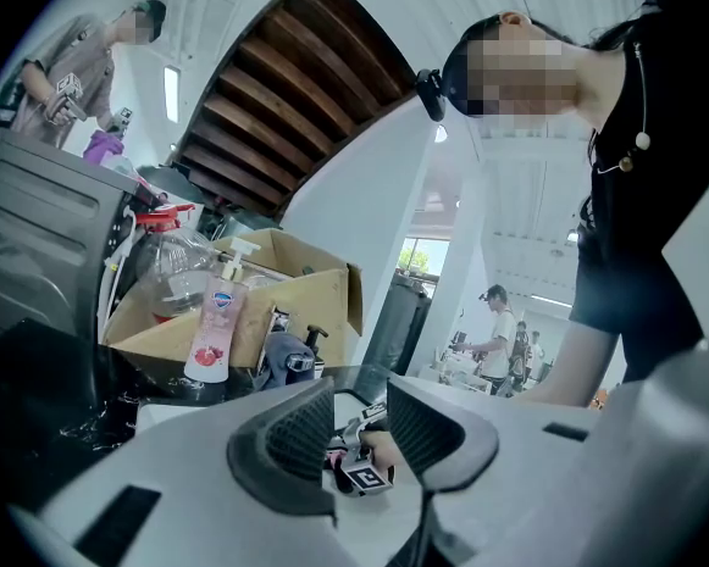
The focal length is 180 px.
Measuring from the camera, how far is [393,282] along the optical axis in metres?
1.166

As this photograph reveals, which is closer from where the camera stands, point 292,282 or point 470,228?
point 292,282

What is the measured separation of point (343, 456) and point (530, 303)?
18.032 ft

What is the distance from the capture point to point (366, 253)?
43.16 inches

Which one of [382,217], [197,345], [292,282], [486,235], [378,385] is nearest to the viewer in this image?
[197,345]

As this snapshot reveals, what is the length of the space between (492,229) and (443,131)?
6.909 feet

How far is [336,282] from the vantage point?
44.0 cm

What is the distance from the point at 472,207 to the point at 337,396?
1.947 meters

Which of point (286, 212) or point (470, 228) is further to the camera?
point (286, 212)

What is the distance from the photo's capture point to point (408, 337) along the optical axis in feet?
4.933

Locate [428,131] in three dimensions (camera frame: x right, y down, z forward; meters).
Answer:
(0.526, -1.104, 1.055)

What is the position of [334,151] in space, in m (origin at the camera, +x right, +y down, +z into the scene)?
(-0.185, -1.227, 1.508)

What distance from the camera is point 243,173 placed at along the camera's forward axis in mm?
1571

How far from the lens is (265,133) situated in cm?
126.7

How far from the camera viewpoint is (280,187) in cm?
177.6

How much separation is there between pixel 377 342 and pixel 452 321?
0.723m

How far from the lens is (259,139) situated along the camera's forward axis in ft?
4.169

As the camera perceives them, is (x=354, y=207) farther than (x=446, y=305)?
No

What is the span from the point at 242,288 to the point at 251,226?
1063mm

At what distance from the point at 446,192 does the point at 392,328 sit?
1931 millimetres

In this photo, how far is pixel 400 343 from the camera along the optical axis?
137.1cm

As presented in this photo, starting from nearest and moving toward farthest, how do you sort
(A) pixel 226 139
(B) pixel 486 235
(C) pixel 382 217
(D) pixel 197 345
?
(D) pixel 197 345, (C) pixel 382 217, (A) pixel 226 139, (B) pixel 486 235

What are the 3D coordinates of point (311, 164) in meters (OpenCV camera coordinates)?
(-0.429, -1.200, 1.648)
